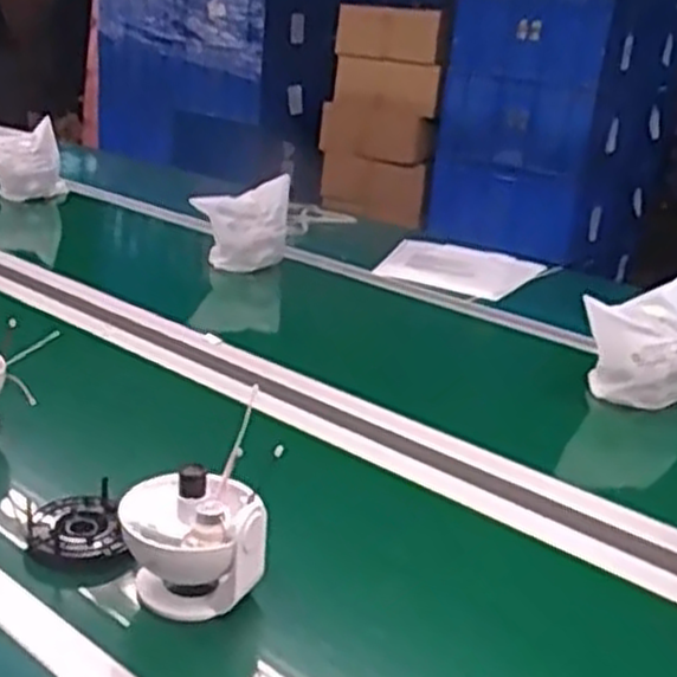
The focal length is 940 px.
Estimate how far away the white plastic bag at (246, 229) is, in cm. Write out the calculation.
Endpoints: (189, 203), (291, 178)
Actual span ~ 18.8 cm
Span in pixels = sqrt((291 - 189)**2 + (203 - 178)**2) = 105 px
Depth = focal length * actual span / span in pixels = 940 * 18.8 / 105 = 168.3 cm
